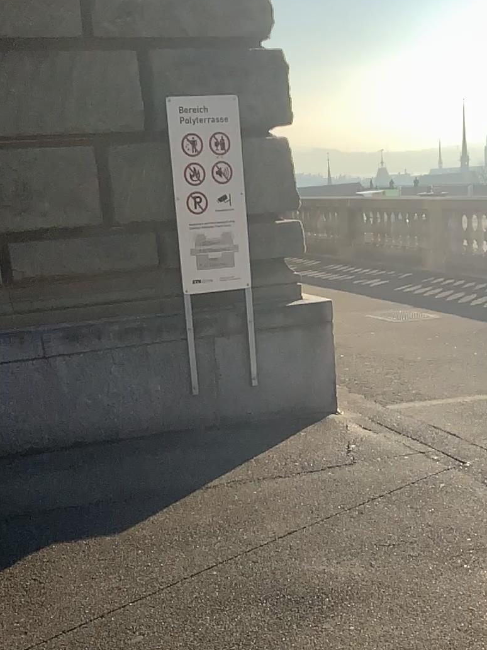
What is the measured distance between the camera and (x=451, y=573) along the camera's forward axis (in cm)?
378

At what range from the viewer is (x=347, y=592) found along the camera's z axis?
144 inches

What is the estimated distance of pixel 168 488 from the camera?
196 inches

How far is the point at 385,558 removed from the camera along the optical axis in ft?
13.0

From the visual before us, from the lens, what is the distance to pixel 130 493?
4.91 metres
